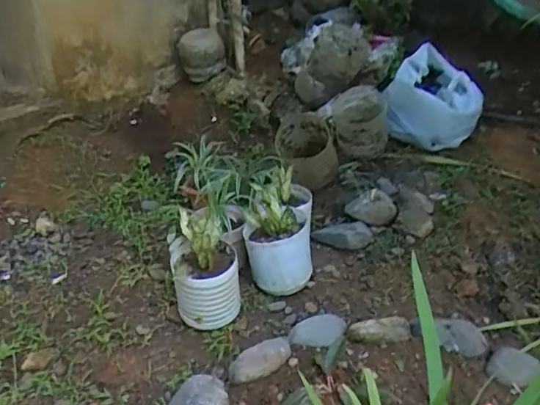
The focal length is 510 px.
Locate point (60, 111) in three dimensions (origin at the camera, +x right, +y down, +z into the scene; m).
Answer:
(-0.711, -0.307, 1.719)

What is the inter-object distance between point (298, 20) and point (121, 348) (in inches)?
62.83

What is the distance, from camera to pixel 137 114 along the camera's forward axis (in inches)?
72.22

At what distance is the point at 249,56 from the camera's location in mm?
2116

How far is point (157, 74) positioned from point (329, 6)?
764 mm

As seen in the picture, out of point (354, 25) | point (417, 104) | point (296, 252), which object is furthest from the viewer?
point (354, 25)

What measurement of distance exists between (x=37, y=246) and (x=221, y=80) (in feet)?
3.149

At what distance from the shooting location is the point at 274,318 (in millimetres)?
1205

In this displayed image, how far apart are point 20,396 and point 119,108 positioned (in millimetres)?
1266

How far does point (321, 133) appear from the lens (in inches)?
62.21

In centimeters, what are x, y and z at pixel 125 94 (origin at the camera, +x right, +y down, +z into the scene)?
(-56.7, -42.4, 198.3)

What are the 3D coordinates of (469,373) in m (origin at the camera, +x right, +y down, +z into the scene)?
(0.394, 0.336, 0.999)

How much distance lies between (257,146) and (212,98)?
0.391 m

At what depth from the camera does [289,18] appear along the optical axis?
222.4cm

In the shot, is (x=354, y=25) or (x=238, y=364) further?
(x=354, y=25)

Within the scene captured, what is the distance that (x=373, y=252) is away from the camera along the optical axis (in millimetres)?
1364

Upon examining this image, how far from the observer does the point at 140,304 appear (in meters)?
1.261

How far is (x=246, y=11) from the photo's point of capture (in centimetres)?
186.2

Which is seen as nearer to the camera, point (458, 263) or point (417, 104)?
point (458, 263)

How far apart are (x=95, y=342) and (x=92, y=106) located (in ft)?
3.092

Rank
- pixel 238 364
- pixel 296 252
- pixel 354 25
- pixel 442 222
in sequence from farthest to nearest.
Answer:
pixel 354 25 → pixel 442 222 → pixel 296 252 → pixel 238 364

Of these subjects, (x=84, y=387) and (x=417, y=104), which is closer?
(x=84, y=387)

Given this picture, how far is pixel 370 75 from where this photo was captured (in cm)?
186.6
